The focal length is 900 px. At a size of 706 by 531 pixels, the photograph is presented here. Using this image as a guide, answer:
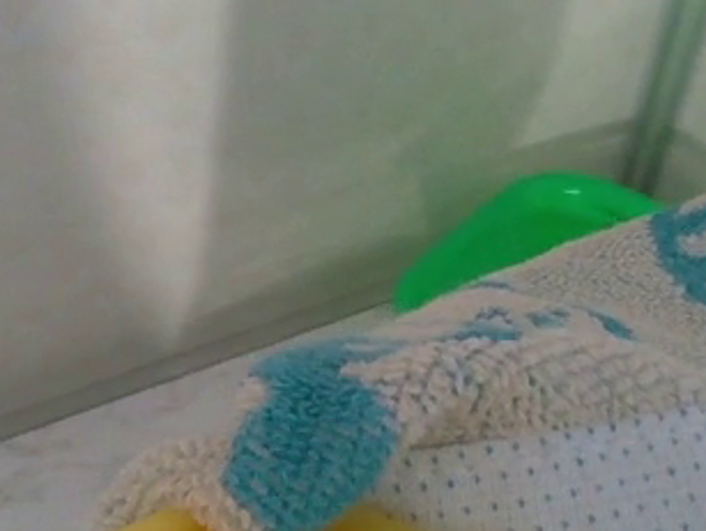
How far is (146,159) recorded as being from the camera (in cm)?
63.2

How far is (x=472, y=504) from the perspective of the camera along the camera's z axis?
85 mm

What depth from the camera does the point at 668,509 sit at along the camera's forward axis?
8.7 cm

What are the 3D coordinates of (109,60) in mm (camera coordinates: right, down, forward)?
(-158, -132, 569)

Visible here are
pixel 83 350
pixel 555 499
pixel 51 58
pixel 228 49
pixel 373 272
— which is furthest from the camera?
pixel 373 272

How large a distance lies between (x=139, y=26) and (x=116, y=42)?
1.8 centimetres

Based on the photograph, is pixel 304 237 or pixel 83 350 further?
pixel 304 237

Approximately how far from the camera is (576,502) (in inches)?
3.39

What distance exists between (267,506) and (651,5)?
82.6 cm

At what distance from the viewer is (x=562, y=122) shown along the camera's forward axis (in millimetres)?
853

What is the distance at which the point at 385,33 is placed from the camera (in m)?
0.675

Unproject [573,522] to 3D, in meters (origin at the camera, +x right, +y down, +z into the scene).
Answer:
(0.020, 0.024, 0.086)

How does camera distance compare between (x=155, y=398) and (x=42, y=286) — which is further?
(x=155, y=398)

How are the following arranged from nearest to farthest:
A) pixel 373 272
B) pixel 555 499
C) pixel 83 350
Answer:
pixel 555 499 < pixel 83 350 < pixel 373 272

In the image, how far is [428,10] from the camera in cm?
68.4

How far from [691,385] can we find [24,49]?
1.703ft

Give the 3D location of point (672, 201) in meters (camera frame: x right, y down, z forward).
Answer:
(0.318, -0.064, 0.934)

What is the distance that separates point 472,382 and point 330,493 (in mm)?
20

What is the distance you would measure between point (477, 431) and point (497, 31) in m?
0.685

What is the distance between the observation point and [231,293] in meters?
0.765

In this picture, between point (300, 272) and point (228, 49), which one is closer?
point (228, 49)

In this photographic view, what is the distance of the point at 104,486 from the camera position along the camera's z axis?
0.662m

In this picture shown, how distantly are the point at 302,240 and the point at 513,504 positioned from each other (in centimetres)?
68.8
